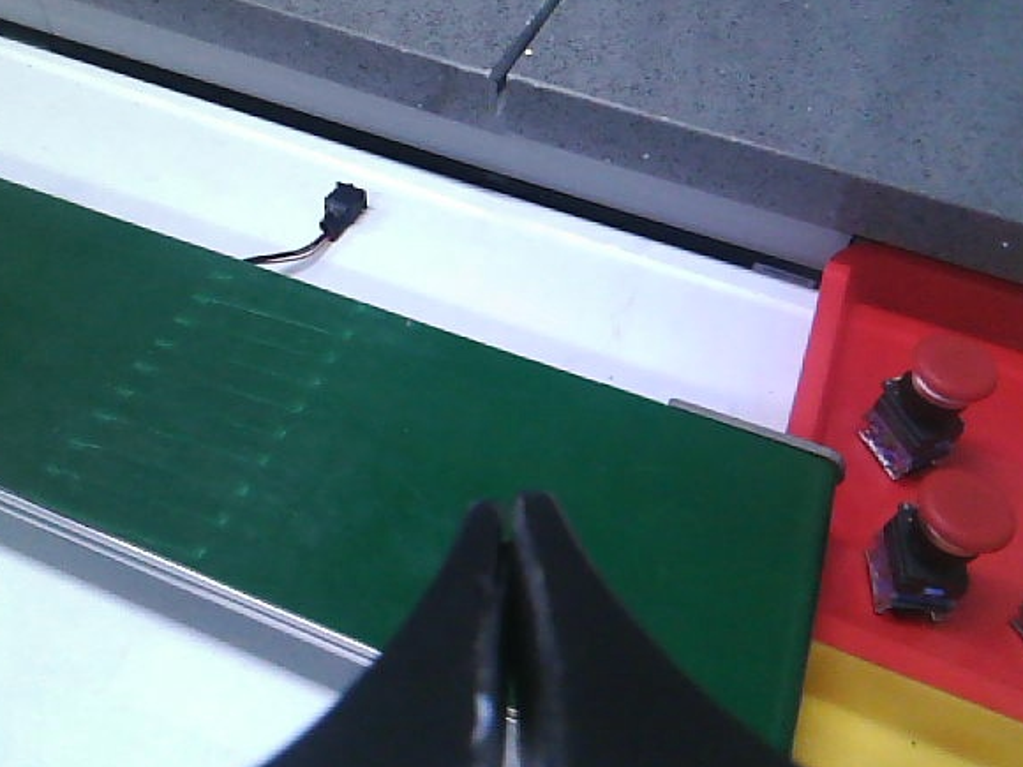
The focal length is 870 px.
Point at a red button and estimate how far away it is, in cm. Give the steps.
Position in the image: (967, 517)
Edges: (945, 550), (982, 481)
Span in the image = √((982 - 945)² + (550 - 481)²) = 78 px
Physical span ≈ 3.4 cm
Distance = focal length · physical span / span in the image = 870 · 3.4 / 78 = 37.9 cm
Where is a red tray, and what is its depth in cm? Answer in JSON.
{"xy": [886, 297], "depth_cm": 51.2}
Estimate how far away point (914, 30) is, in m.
0.557
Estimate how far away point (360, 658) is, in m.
0.319
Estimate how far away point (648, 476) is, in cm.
36.5
